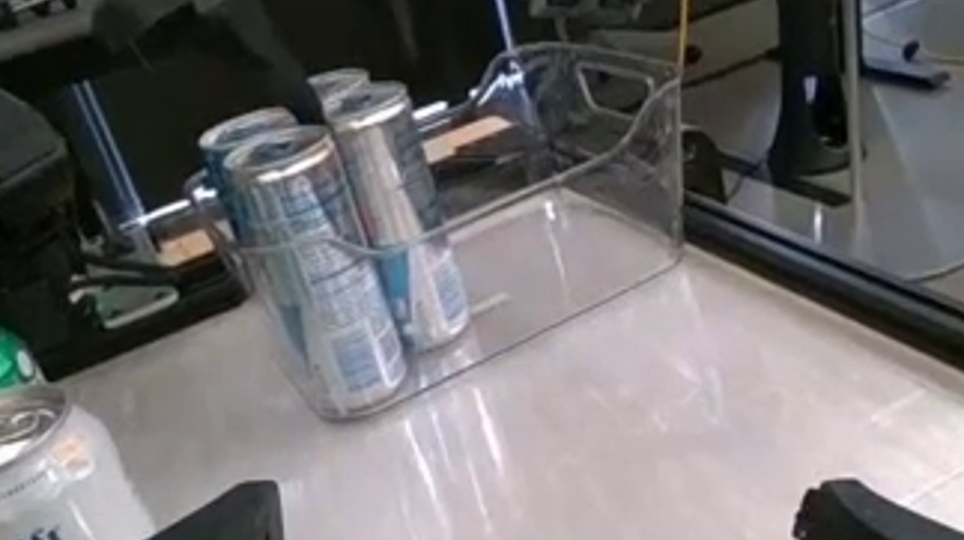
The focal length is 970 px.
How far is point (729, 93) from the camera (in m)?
3.430
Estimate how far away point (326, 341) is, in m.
0.475
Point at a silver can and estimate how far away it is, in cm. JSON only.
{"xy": [28, 511], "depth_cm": 29.2}
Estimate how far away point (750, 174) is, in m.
2.825
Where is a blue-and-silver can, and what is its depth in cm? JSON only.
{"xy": [317, 278], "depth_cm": 45.8}
